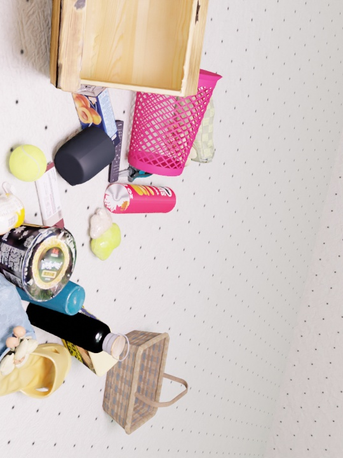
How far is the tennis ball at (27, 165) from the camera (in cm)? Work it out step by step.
Edge pixels: (7, 163), (47, 163)
True size across the line of sight ≈ 6.9 cm
Size in the image = 47 − 7 = 40 px
Focal length ≈ 580 px
Depth = focal length × true size ÷ size in the image = 580 × 6.9 ÷ 40 = 100.0 cm
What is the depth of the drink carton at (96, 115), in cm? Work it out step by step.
Edge pixels: (100, 88), (115, 144)
True size across the line of sight ≈ 11.5 cm
Size in the image = √((115 − 100)² + (144 − 88)²) = 58 px
Depth = focal length × true size ÷ size in the image = 580 × 11.5 ÷ 58 = 115.0 cm
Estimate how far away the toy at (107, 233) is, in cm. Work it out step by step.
Edge pixels: (103, 207), (103, 260)
True size across the line of sight ≈ 11.7 cm
Size in the image = 260 − 207 = 53 px
Depth = focal length × true size ÷ size in the image = 580 × 11.7 ÷ 53 = 128.0 cm
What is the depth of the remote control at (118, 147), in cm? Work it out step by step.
Edge pixels: (118, 119), (112, 183)
True size across the line of sight ≈ 13.8 cm
Size in the image = √((118 − 112)² + (183 − 119)²) = 64 px
Depth = focal length × true size ÷ size in the image = 580 × 13.8 ÷ 64 = 125.1 cm
